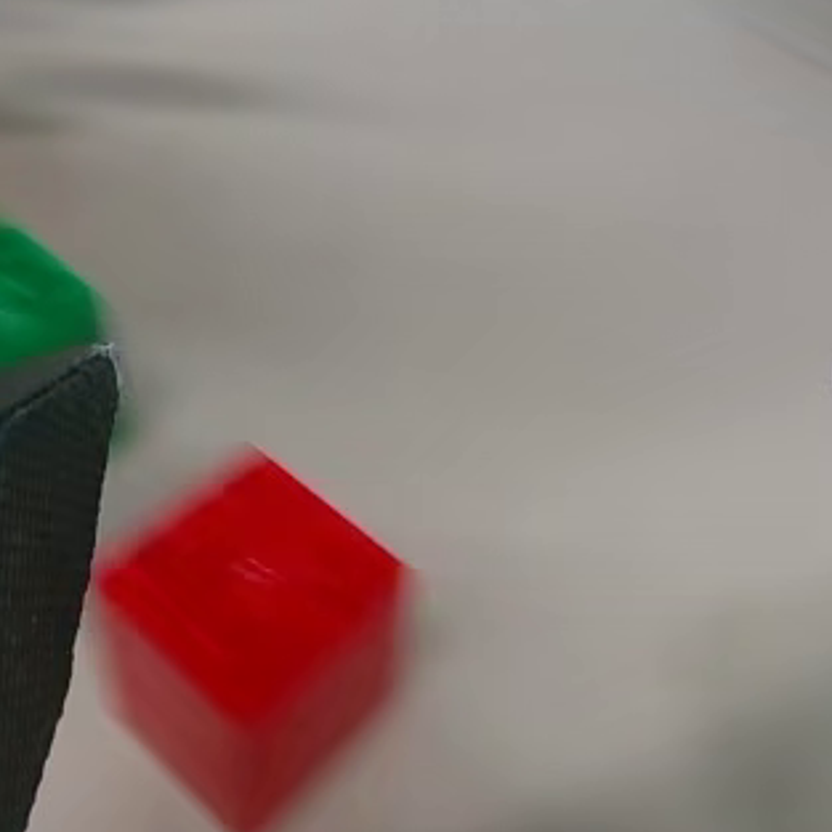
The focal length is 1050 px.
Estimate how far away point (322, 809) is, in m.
0.14
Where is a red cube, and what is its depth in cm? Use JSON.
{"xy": [253, 623], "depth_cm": 13.1}
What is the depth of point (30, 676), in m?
0.08
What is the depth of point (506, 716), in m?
0.15
